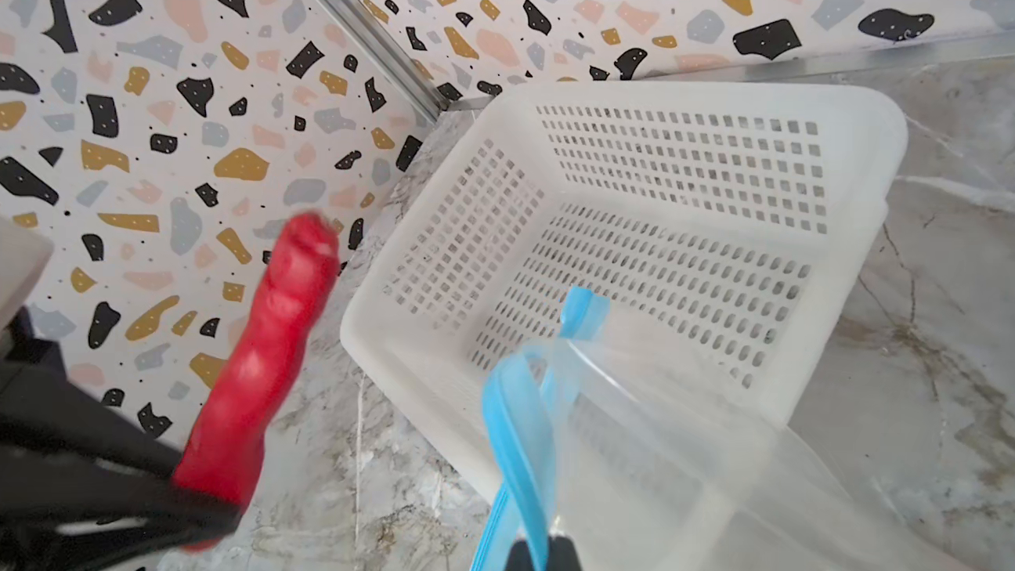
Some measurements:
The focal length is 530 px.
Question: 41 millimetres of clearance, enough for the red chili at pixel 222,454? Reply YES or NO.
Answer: YES

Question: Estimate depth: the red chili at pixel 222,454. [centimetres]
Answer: The red chili at pixel 222,454 lies at roughly 18.8 centimetres from the camera.

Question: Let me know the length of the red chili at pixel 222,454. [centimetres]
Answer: Measured end to end, the red chili at pixel 222,454 is approximately 10.6 centimetres.

